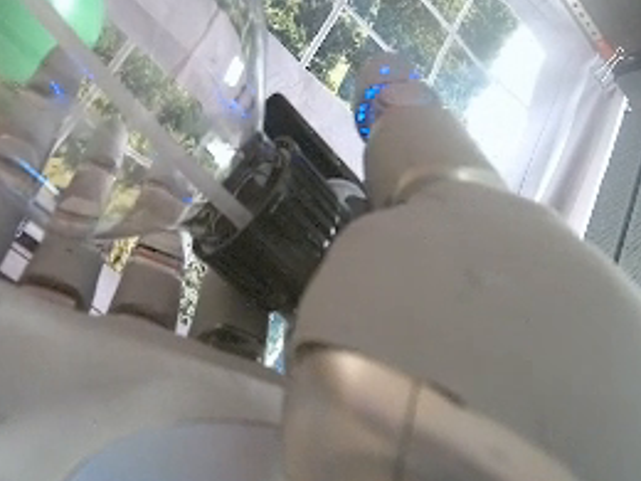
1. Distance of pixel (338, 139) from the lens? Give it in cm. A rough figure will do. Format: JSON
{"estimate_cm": 82}
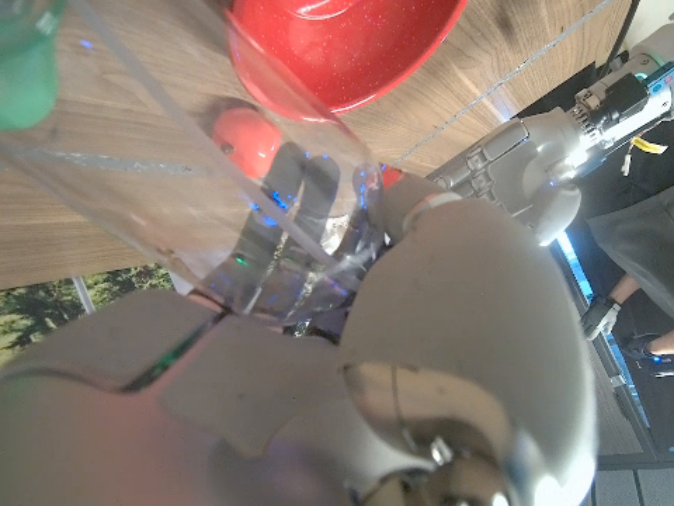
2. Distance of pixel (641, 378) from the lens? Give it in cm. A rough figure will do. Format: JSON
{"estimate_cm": 144}
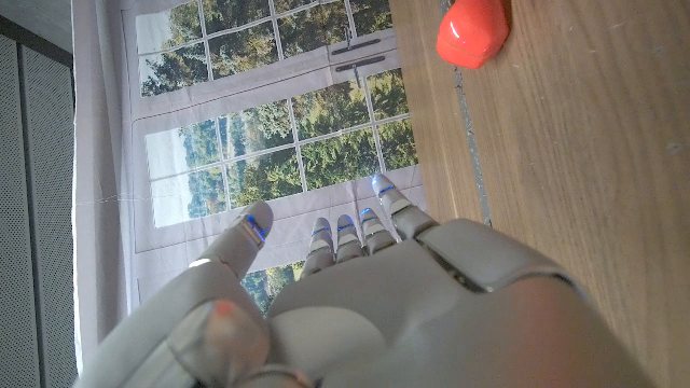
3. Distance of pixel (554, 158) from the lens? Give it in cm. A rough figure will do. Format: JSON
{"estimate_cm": 19}
